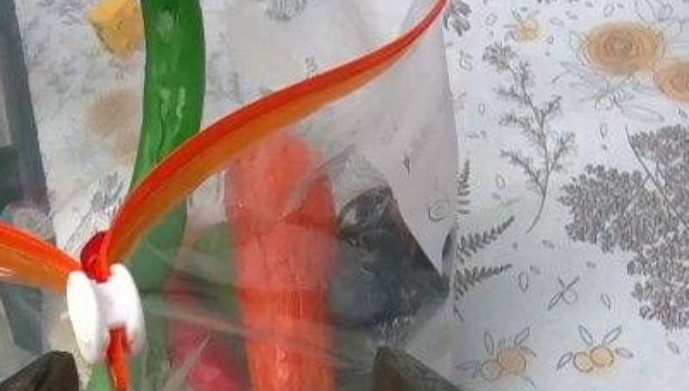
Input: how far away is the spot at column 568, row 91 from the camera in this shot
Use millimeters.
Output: 426 millimeters
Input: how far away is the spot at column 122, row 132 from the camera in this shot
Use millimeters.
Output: 466 millimeters
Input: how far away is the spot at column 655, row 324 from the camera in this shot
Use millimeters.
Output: 337 millimeters
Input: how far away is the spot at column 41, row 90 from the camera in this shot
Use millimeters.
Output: 507 millimeters
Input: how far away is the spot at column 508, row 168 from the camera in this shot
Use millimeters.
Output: 400 millimeters
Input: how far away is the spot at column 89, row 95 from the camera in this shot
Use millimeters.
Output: 494 millimeters
